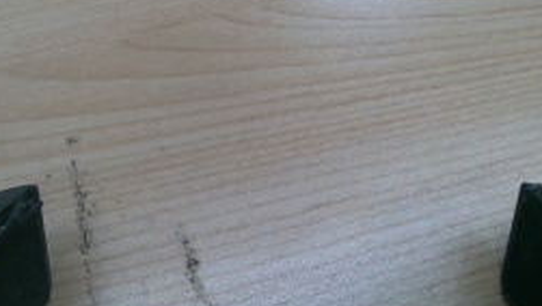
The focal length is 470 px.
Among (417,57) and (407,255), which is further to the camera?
(417,57)

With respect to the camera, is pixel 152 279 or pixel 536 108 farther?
pixel 536 108

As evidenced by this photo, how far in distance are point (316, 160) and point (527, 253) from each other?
0.158 ft

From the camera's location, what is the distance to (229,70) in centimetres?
12.4

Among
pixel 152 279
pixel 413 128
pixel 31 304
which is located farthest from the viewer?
pixel 413 128

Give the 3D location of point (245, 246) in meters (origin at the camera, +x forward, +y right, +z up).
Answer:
(0.103, -0.006, -0.021)

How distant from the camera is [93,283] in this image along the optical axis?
0.096 m

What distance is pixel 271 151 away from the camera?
114 mm

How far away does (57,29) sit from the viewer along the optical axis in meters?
0.126

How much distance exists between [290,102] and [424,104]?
0.034 meters

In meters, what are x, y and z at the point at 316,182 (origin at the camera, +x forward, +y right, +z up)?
(0.112, 0.010, -0.007)

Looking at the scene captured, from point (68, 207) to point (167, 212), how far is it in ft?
0.075

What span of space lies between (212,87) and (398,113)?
48 millimetres

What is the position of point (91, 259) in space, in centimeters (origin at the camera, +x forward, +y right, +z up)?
(9.8, -3.9, -2.3)

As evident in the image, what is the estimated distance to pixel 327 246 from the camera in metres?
0.105

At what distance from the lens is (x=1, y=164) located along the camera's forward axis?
0.106 m

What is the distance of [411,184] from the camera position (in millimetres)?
114

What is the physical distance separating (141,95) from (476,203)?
0.085 meters

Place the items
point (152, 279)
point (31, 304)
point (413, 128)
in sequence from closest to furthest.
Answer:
point (31, 304), point (152, 279), point (413, 128)

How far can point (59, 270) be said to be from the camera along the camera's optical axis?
0.317 ft

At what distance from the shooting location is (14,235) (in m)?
0.070

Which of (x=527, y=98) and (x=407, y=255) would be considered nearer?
(x=407, y=255)
